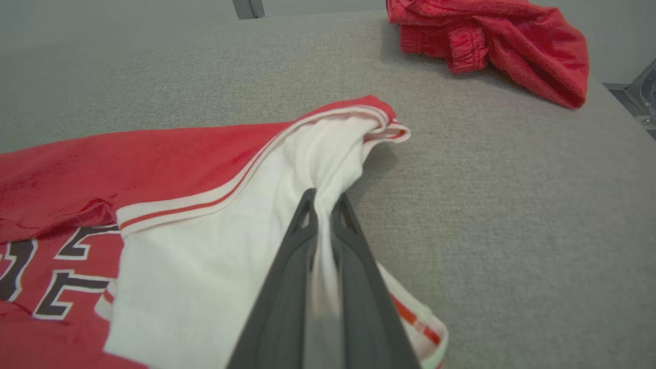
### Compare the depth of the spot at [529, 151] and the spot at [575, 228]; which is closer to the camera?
The spot at [575, 228].

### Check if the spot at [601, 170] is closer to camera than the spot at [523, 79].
Yes.

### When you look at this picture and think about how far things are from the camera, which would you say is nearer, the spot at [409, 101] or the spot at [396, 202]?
The spot at [396, 202].

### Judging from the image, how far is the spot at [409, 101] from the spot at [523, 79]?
About 3.5 inches.

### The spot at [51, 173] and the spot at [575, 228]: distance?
About 12.9 inches.

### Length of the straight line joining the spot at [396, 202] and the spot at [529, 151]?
About 4.0 inches.

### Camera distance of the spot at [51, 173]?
About 6.3 inches.

